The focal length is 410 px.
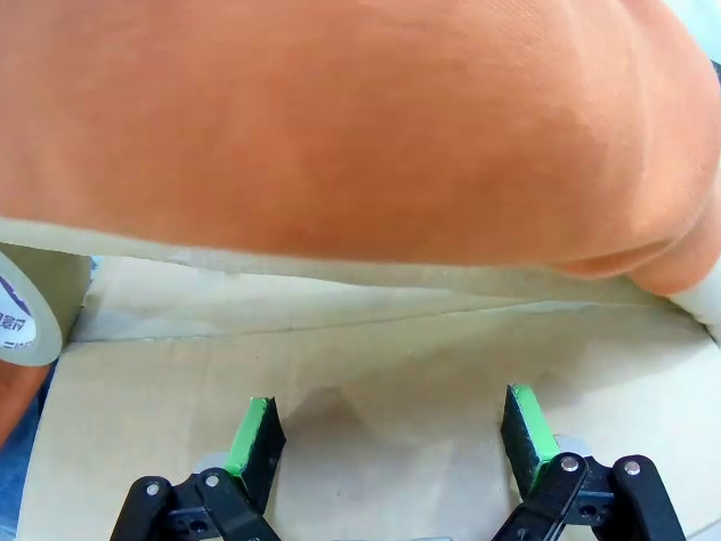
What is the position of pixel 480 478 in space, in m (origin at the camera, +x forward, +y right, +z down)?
(0.131, 0.043, 0.074)

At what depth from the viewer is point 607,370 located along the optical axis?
16.1cm

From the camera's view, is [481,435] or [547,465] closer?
[547,465]

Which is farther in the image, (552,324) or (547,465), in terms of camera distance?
(552,324)

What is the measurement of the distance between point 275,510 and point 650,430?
0.157 metres

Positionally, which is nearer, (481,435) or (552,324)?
(481,435)

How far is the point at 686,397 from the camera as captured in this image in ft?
0.465

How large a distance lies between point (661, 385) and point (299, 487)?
16.4 cm

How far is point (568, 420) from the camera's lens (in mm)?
148

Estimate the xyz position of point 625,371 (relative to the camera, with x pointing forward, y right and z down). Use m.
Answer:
(0.158, 0.121, 0.045)

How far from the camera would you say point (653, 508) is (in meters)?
0.067

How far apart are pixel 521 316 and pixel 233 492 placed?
151mm

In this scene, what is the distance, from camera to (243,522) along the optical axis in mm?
81

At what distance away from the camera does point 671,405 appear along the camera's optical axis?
0.463 feet

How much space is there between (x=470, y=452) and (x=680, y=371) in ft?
0.371

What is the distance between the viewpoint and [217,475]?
93 millimetres

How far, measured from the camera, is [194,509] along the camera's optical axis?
0.280ft

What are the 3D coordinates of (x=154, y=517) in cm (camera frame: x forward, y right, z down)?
(7.8, -4.9, 5.9)

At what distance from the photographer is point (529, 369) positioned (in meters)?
0.168

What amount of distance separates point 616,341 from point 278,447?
0.523ft

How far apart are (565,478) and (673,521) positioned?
33 mm
